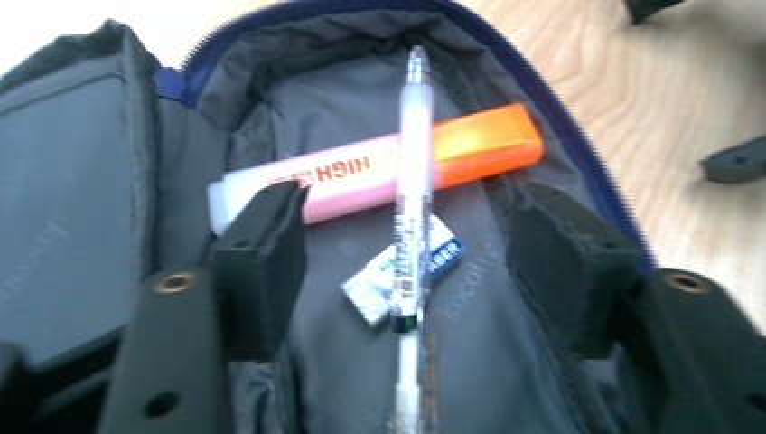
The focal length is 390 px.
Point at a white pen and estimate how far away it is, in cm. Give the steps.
Pixel: (416, 100)
Edge pixels: (397, 239), (429, 240)
Span in pixels = √((429 - 397)² + (240 - 239)²) = 32 px
Physical span ≈ 1.1 cm
Distance from the camera = focal length × physical span / span in pixels = 390 × 1.1 / 32 = 13.4 cm
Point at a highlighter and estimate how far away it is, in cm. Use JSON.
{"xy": [488, 141], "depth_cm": 13.9}
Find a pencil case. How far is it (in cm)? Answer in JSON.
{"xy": [589, 340], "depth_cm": 7.8}
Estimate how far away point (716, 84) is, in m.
0.195
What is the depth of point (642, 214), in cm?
16.6
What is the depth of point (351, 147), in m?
0.142
